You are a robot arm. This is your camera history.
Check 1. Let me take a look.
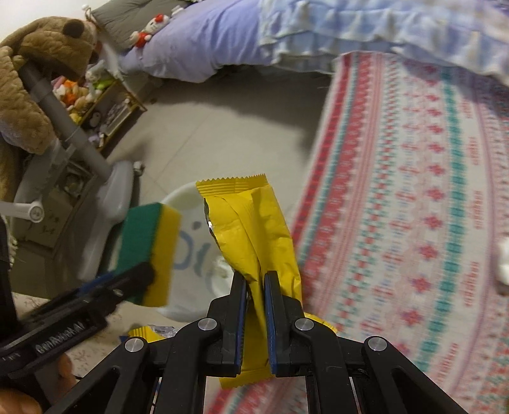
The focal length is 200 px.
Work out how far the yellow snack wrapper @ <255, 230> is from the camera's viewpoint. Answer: 11.1 centimetres
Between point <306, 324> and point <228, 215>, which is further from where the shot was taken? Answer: point <228, 215>
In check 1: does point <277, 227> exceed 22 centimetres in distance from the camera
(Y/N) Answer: N
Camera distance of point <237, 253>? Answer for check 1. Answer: 10.4 centimetres
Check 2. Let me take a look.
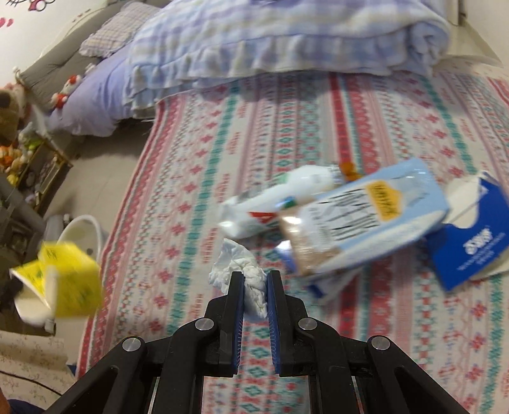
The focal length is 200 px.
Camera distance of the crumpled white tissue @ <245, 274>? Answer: 11.1 centimetres
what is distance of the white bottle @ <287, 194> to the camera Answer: 15.4 centimetres
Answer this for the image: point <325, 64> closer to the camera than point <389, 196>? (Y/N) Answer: N
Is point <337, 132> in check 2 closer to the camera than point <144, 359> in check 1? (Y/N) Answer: N
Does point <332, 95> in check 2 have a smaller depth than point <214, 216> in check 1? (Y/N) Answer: N
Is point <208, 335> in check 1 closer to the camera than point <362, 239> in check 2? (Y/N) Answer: Y
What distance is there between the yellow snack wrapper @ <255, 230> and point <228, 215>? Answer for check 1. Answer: 1.6 centimetres
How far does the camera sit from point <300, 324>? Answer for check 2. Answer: 6.8 centimetres
